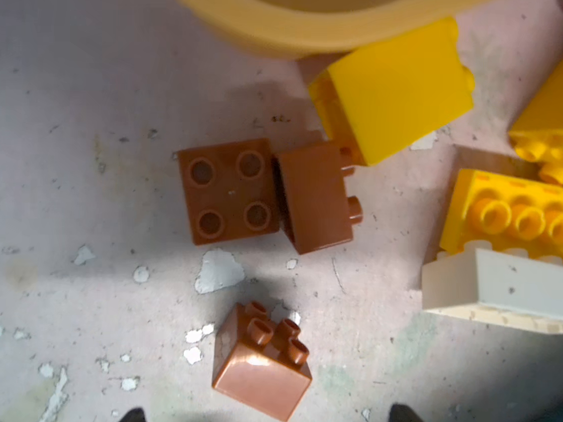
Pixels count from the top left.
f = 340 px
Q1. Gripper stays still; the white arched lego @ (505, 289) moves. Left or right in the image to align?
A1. left

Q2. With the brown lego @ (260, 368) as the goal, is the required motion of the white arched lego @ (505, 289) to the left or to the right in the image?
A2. left

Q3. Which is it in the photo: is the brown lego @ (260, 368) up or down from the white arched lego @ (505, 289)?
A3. down

